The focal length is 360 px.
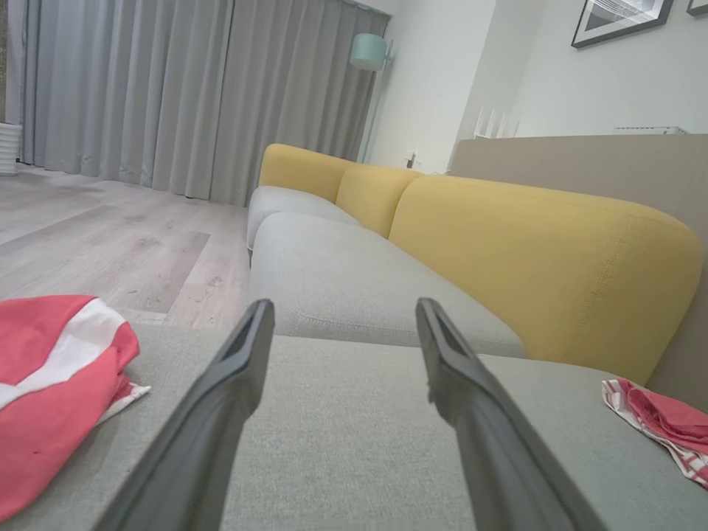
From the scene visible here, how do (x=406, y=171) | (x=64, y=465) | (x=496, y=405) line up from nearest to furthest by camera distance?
(x=496, y=405)
(x=64, y=465)
(x=406, y=171)

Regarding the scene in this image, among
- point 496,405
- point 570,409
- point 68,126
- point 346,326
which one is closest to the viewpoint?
point 496,405

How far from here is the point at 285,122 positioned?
3.429 meters

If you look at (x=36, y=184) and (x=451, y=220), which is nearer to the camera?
(x=451, y=220)

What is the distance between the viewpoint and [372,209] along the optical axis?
1.966 meters

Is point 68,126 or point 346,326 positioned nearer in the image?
point 346,326

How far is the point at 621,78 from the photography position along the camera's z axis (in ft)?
4.536

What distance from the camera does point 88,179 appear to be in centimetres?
296.5

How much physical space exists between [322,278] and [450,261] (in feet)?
1.915

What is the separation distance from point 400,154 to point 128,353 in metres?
2.572

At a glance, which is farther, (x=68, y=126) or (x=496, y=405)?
(x=68, y=126)

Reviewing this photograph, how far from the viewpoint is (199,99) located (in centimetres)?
315.8

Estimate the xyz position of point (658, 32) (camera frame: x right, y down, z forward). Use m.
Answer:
(1.069, -0.820, 1.267)

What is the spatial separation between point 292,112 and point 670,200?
10.305 ft

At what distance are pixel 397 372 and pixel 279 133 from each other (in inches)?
134.34

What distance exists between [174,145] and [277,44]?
1.288m

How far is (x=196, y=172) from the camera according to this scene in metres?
3.316

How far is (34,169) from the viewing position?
2838mm

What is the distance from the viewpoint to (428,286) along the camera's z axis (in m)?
0.896

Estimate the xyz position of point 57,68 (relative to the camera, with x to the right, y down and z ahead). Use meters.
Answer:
(-2.390, -1.601, 2.797)

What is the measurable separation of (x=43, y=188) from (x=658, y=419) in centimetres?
319.8

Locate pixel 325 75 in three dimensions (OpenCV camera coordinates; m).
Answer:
(-0.267, -1.771, 3.411)

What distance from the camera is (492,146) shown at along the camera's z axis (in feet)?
5.360
